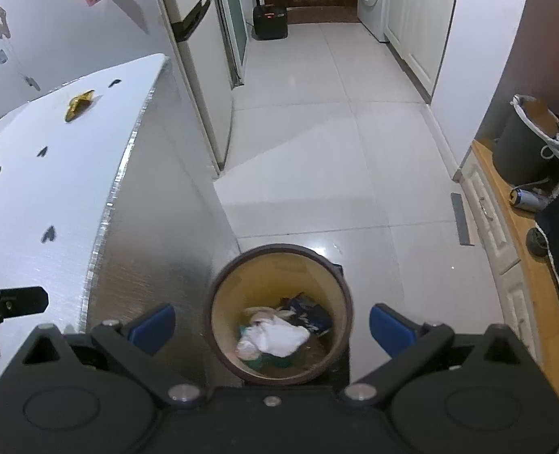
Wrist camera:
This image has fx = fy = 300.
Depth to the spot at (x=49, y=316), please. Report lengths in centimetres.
24.4 cm

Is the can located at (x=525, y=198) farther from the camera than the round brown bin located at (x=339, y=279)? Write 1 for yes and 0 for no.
1

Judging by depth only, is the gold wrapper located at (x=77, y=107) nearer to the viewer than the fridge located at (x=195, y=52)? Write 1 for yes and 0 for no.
1

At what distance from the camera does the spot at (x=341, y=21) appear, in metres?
2.137 m

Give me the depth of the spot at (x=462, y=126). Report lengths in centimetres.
106.0 cm

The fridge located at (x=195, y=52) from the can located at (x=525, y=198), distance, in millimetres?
1216 mm

